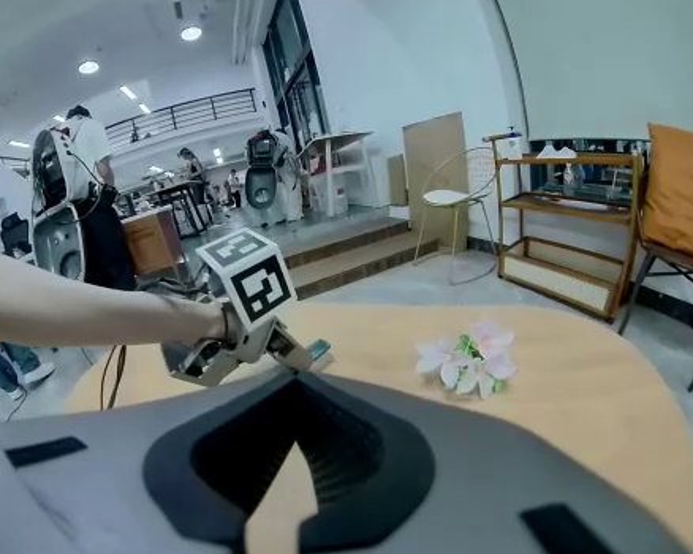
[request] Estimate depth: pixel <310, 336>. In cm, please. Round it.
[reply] Approximately 42 cm.
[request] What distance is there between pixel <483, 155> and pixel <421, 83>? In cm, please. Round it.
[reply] My estimate is 76 cm.
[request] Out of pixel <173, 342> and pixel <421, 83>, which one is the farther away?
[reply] I think pixel <421, 83>.
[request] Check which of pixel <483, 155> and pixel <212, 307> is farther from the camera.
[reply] Pixel <483, 155>.
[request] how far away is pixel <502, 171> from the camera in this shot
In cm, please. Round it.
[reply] Roughly 132 cm.
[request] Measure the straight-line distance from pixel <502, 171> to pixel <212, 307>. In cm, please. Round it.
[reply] Just about 170 cm.
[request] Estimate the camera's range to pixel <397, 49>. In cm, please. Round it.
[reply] 152 cm from the camera.
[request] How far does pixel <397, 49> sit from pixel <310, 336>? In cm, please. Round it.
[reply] Roughly 231 cm.
